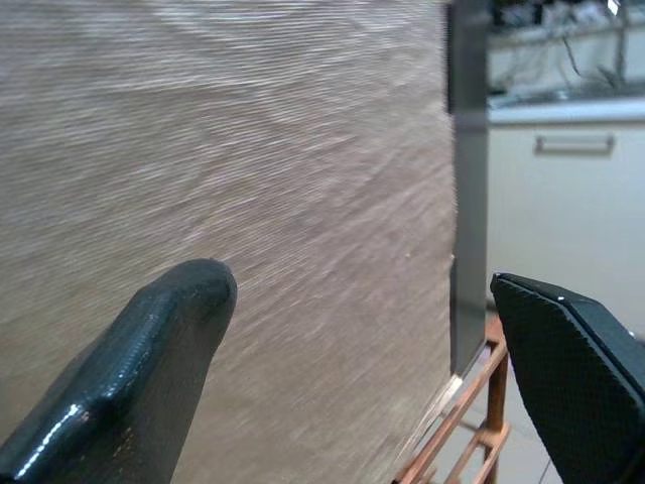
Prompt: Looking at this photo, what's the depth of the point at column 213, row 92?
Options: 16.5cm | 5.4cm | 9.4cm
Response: 16.5cm

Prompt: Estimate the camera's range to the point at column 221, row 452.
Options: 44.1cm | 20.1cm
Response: 20.1cm

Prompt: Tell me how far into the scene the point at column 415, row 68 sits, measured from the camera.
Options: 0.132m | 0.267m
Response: 0.267m

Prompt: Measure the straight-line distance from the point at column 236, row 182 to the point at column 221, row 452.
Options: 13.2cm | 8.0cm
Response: 13.2cm

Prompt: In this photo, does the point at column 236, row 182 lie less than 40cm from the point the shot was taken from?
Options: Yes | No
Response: Yes

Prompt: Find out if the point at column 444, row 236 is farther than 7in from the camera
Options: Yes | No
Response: Yes

